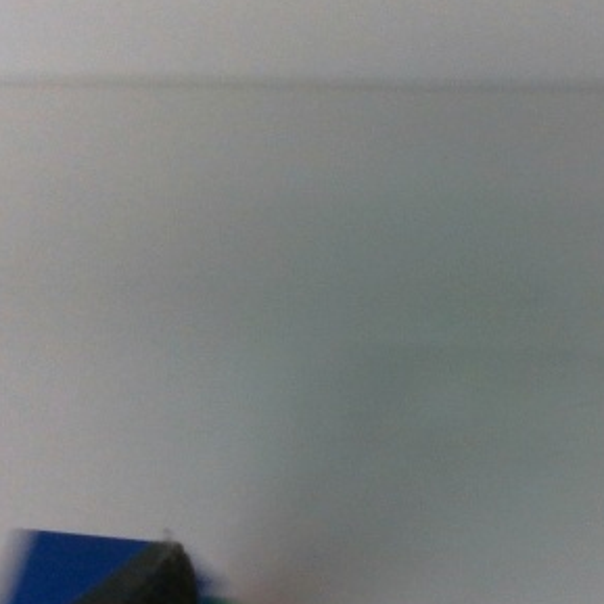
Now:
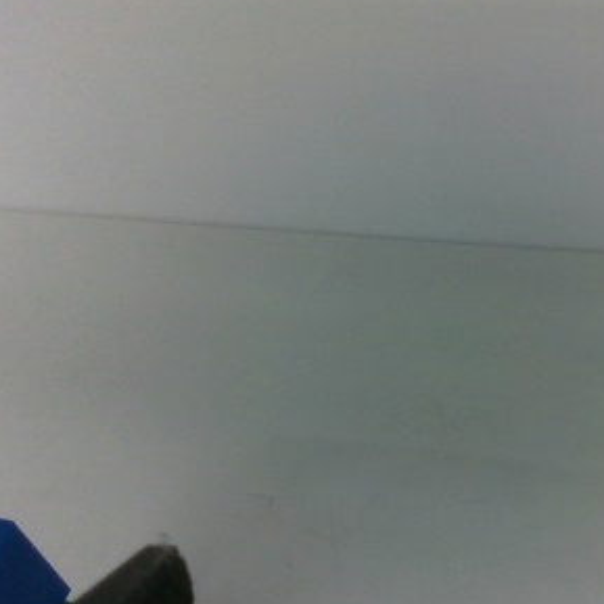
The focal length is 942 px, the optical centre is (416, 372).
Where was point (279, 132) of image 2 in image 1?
out of view
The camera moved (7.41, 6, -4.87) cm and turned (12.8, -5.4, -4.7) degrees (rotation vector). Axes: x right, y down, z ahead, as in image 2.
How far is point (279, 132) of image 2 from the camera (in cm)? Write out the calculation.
Match in image 1: out of view, so can't triangulate
Estimated depth: about 59.9 cm
